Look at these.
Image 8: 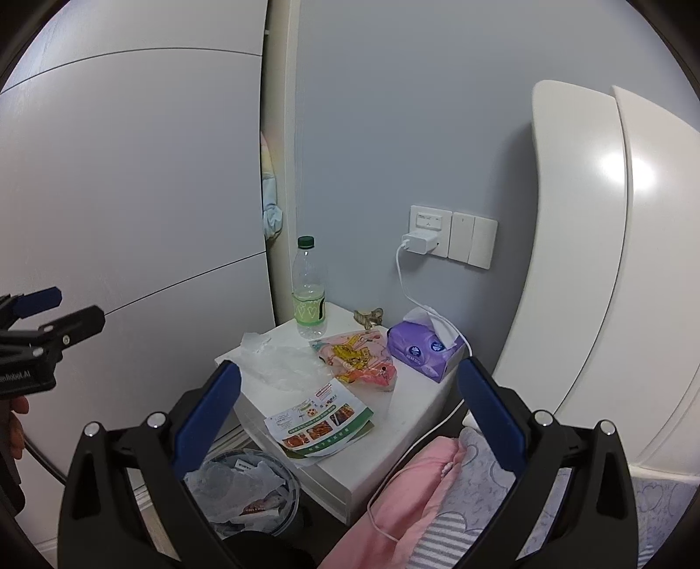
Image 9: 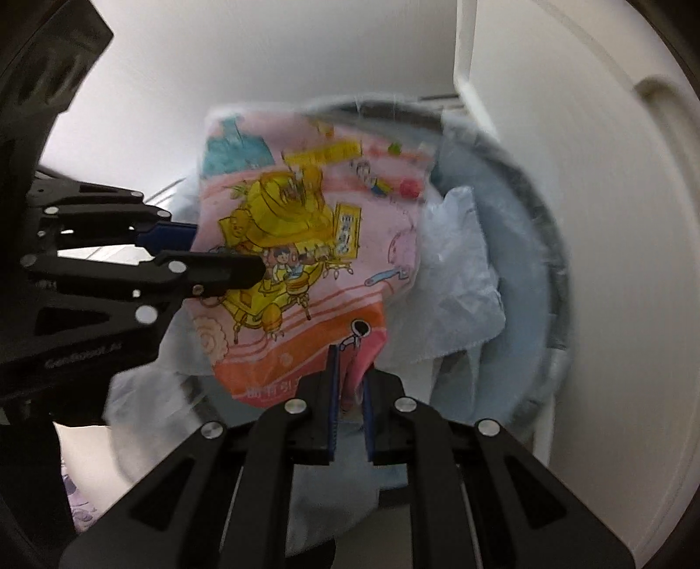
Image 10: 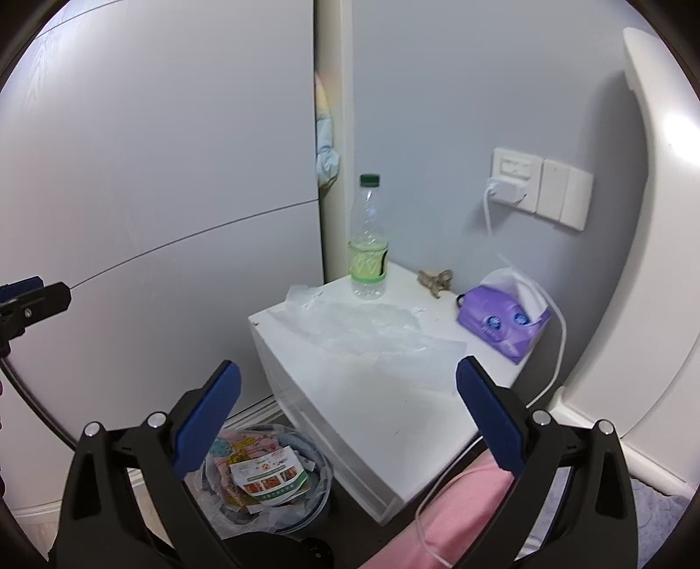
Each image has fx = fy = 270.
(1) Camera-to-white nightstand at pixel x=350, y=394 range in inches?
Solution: Estimated at 12.3 inches.
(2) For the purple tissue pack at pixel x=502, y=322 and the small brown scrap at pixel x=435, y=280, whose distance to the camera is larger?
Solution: the small brown scrap
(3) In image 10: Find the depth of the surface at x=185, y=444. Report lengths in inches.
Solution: 2.3 inches, roughly.
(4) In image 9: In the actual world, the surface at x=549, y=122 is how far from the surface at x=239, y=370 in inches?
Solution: They're about 7.0 inches apart.
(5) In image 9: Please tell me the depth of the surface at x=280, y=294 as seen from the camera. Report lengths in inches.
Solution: Somewhere near 5.0 inches.
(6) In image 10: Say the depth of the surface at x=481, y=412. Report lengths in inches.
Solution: Depth: 3.2 inches.
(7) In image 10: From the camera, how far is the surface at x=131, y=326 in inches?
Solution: 15.8 inches, roughly.
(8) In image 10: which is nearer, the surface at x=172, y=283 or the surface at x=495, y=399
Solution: The surface at x=495, y=399 is the nearer one.
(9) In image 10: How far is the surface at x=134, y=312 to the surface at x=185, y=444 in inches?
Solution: 20.1 inches or so.
